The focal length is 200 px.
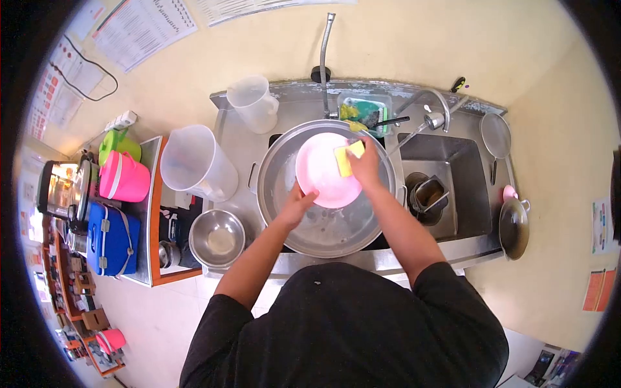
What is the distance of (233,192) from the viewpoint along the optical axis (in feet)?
2.232

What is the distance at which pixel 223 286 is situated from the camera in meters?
0.343

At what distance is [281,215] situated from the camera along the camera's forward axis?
0.444 metres

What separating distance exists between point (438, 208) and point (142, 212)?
57.34 inches

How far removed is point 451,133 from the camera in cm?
78.5

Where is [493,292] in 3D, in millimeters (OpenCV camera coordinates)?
(1288, 751, 966)

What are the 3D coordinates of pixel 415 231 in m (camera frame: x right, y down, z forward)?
(0.198, 0.083, 0.401)

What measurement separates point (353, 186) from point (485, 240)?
2.401 feet

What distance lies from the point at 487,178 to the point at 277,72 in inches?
41.66

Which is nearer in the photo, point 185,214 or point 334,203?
point 334,203

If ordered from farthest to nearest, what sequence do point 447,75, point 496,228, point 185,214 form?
point 185,214, point 496,228, point 447,75

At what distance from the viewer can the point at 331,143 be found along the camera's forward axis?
1.798ft

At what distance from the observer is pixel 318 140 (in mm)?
535

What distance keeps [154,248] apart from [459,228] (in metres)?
1.630

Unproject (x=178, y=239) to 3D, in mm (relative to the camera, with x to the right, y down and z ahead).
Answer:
(-1230, 381, 1304)

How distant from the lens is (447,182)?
1023 mm

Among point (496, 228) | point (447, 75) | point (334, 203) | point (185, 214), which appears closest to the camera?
point (334, 203)

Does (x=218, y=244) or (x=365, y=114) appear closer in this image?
(x=218, y=244)

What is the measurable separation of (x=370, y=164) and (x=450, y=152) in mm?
819

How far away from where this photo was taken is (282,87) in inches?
26.74

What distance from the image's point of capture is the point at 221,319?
0.260 m

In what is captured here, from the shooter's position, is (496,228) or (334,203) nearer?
(334,203)

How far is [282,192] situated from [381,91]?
23.18 inches
